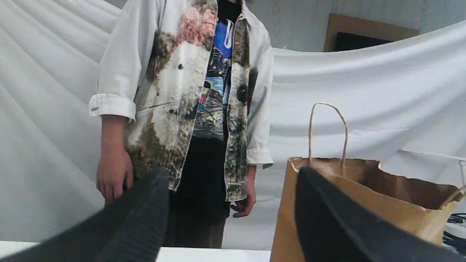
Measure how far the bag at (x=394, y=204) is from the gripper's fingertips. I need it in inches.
11.0
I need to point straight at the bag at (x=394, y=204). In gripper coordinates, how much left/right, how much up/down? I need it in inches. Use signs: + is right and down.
(6.6, 5.3)
